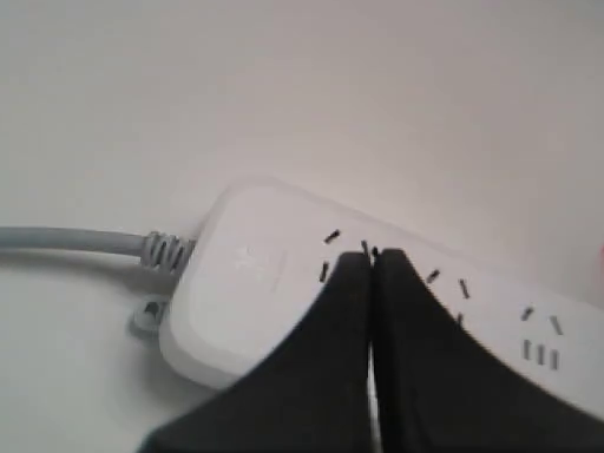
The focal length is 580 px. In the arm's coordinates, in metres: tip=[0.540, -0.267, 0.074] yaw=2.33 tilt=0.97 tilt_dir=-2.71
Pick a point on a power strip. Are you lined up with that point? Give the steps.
Power strip: at (251, 273)
Going straight down, the gripper lands at: (230, 402)
Error right in the image ~ -0.003 m
Error up in the image ~ 0.040 m
Image right, in the arm's axes = (cos(yaw), sin(yaw)) = (cos(2.33), sin(2.33)) = (-0.688, 0.725)
Image up, in the arm's axes = (-sin(yaw), cos(yaw)) = (-0.725, -0.688)
Move = error right * image right + error up * image up = -0.003 * (-0.688, 0.725) + 0.040 * (-0.725, -0.688) = (-0.027, -0.030) m
Goal = tip + move = (0.540, -0.267) + (-0.027, -0.030) = (0.513, -0.297) m
Length of the move = sqrt((-0.027)**2 + (-0.030)**2) = 0.040 m
Lined up (within 0.02 m)? 0.040 >= 0.02, so no
